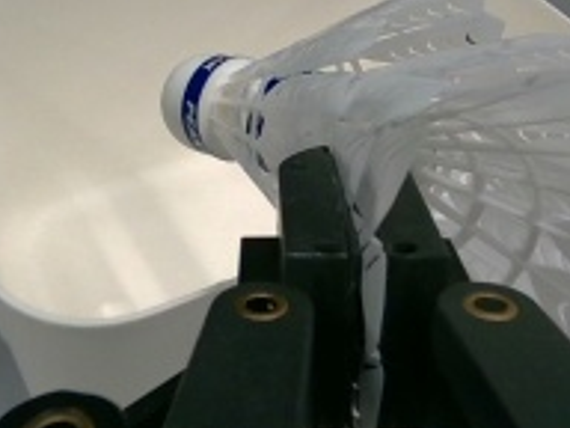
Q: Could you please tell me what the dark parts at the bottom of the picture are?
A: They are the jaws and linkages of a gripper, with brass-coloured rings at the joints.
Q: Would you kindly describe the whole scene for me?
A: Two dark gripper jaws with brass-coloured fittings are closed on the translucent skirt of a shuttlecock. Its rounded white tip has a blue band and points to the left. Behind it is a smooth, pale surface with a curved edge, which looks like part of a container.
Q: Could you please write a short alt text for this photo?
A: A dark gripper holds a white shuttlecock by its skirt above a pale, smooth surface.
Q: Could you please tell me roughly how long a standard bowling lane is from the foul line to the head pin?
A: A standard bowling lane is about 18.3 metres, or 60 feet, from the foul line to the head pin.
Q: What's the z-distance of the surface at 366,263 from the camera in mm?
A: 83 millimetres
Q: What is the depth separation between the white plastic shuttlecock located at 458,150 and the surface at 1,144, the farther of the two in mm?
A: 155 millimetres
